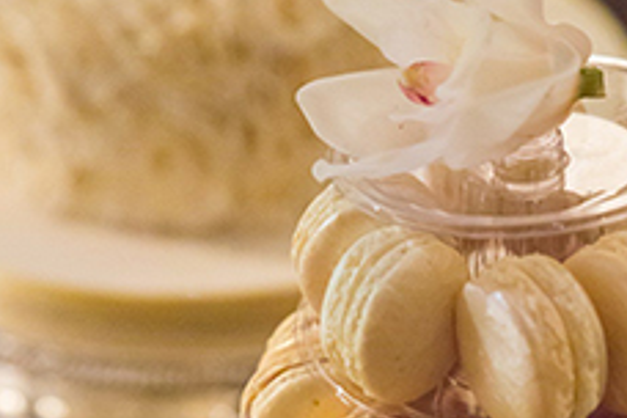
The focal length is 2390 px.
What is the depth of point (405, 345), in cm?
58.8
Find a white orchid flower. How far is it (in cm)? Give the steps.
Position in the image: (444, 61)
Opposite edges: (309, 119), (570, 26)
Apparent size = √((570 - 309)² + (119 - 26)²) = 277 px
True size ≈ 6.9 cm
Depth = focal length × true size / apparent size = 2390 × 6.9 / 277 = 59.5 cm
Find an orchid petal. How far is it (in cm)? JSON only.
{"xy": [394, 15], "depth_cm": 60.0}
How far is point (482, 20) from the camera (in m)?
0.584
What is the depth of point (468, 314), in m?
0.584
